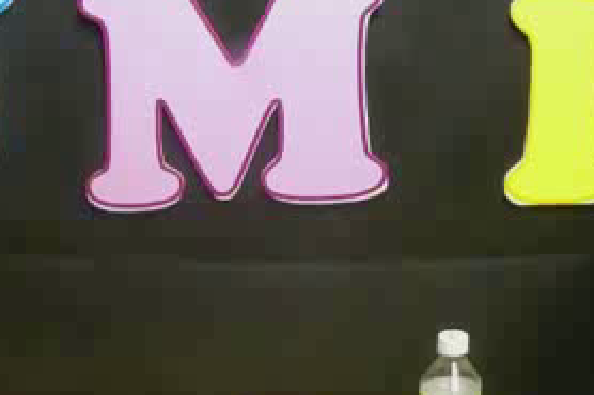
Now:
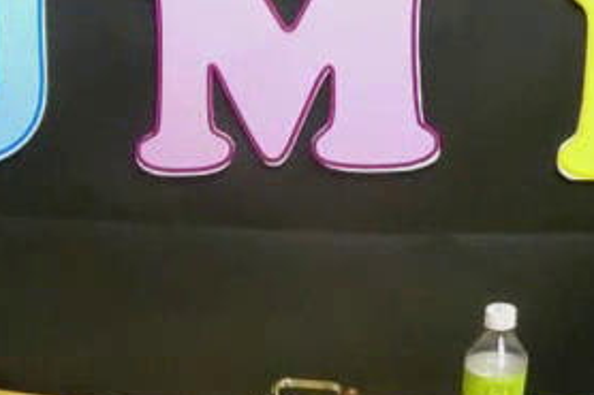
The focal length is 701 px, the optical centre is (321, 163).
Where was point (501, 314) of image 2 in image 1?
[452, 341]
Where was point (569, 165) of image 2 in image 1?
[516, 191]
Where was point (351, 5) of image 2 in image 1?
[298, 39]
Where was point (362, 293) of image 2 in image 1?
[314, 322]
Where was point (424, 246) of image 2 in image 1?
[374, 274]
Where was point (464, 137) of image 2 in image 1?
[411, 167]
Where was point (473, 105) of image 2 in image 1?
[419, 135]
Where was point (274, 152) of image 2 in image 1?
[224, 186]
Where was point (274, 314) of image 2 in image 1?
[229, 345]
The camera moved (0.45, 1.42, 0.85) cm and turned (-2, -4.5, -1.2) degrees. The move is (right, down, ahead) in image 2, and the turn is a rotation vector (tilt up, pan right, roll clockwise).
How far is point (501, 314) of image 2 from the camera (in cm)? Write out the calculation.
Match in image 1: (452, 341)
Lens distortion: too large to triangulate
Depth by eye ≈ 61.5 cm
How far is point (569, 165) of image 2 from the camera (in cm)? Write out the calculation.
Match in image 1: (516, 191)
Lens distortion: too large to triangulate
Depth by eye ≈ 82.4 cm
